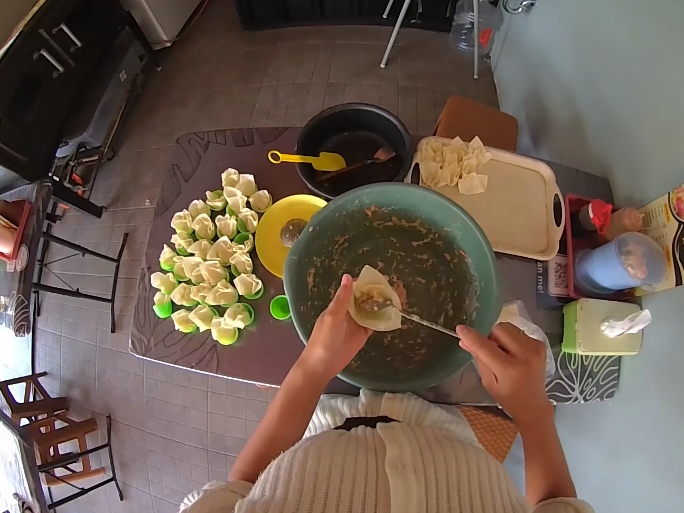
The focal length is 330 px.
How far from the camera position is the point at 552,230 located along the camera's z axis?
636mm

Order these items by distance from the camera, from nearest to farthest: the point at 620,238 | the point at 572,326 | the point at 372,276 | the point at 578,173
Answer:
the point at 372,276 < the point at 620,238 < the point at 572,326 < the point at 578,173

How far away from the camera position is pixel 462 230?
54.9cm

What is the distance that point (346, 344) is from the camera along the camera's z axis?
1.207ft

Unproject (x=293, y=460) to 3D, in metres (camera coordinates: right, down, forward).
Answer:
(-0.044, 0.172, 0.236)

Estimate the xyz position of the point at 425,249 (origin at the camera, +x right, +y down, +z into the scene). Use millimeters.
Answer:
(172, -17, 658)

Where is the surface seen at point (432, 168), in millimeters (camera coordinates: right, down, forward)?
(194, -197, 676)

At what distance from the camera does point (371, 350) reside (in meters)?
0.60

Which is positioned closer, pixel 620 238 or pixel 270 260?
pixel 620 238

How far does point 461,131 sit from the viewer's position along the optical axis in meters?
1.00

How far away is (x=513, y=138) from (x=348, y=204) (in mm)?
853

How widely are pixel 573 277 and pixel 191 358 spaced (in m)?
0.88

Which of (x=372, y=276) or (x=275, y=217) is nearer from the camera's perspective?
(x=372, y=276)

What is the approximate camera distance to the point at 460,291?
59.4cm

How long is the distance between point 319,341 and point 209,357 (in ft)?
1.35

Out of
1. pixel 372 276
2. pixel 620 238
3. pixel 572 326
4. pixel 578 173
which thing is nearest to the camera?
pixel 372 276

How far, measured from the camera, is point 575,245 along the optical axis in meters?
0.62

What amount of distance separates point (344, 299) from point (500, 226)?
1.557 ft

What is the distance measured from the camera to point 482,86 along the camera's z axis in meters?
1.62

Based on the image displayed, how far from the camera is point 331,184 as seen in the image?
0.70 meters

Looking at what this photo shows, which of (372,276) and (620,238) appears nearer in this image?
(372,276)

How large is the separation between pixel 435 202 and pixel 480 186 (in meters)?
0.18

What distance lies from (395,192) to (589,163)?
71.8 cm
